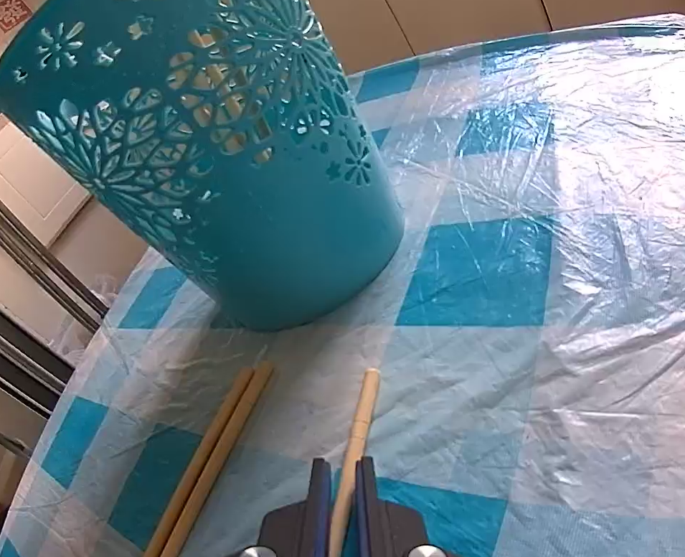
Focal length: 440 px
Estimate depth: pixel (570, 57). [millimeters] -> approx. 250 millimeters
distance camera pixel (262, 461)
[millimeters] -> approx. 146 millimeters
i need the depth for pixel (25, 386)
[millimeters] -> approx. 411 millimeters
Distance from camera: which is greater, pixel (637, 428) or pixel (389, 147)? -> pixel (389, 147)
